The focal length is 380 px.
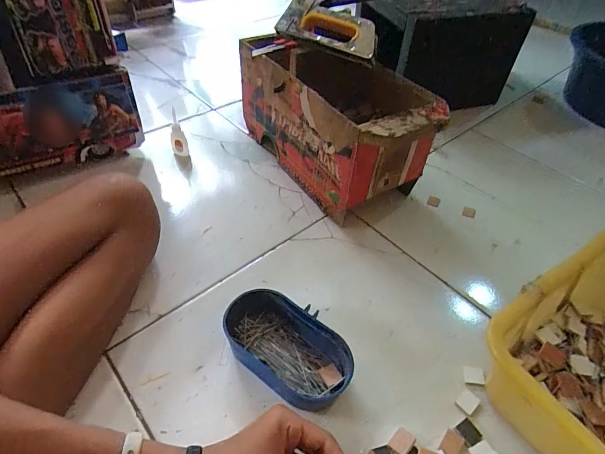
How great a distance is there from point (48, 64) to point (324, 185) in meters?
0.442

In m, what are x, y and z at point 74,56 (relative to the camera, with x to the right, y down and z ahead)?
(-0.346, -0.259, 0.573)

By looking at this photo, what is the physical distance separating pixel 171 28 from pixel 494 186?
980 millimetres

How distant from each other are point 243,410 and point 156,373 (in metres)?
0.110

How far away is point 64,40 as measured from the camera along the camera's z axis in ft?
1.818

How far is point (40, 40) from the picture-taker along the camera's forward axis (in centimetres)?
53.2

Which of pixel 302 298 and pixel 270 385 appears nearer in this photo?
pixel 270 385

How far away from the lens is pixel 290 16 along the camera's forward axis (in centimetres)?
57.3

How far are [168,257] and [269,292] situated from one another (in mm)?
189

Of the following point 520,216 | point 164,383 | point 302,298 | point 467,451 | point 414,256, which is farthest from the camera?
point 520,216

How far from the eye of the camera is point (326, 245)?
568 mm

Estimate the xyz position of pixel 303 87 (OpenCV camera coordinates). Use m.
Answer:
(0.002, -0.209, 0.568)

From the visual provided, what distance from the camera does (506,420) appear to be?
413 mm

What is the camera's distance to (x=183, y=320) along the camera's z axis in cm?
47.7

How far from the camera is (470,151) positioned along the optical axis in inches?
29.49

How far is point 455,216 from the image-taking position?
63.3 centimetres

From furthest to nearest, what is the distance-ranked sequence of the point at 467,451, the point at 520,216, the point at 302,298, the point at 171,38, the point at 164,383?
the point at 171,38 → the point at 520,216 → the point at 302,298 → the point at 164,383 → the point at 467,451

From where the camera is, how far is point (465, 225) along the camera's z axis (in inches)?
24.38

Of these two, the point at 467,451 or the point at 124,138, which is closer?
the point at 467,451

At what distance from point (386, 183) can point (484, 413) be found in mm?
335

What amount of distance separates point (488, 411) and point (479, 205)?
0.347m

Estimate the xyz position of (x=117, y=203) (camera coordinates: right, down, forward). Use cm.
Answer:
(-22.4, -2.9, 45.7)
